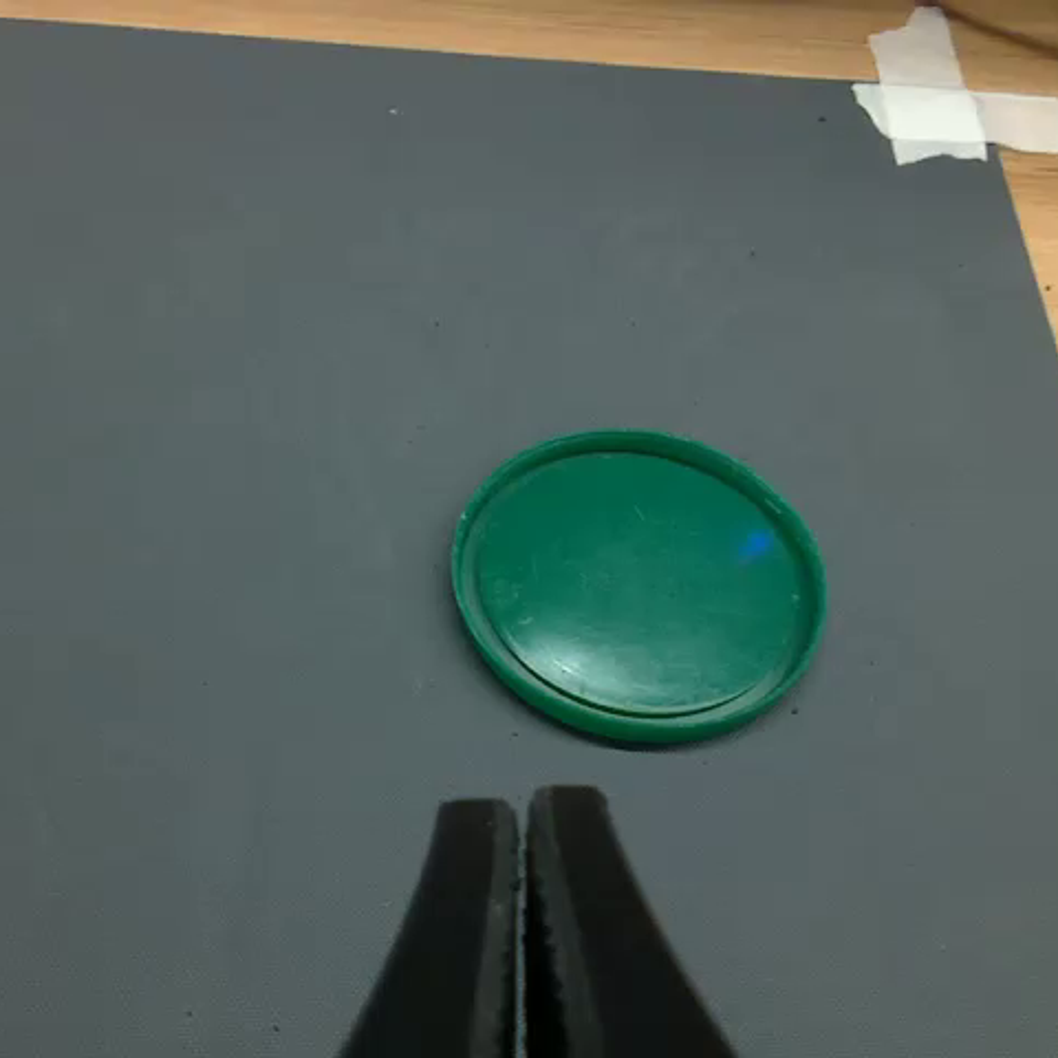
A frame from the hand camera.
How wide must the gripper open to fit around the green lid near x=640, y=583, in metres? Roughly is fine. Approx. 0.09 metres
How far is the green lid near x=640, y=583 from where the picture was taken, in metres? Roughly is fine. Approx. 0.32 metres
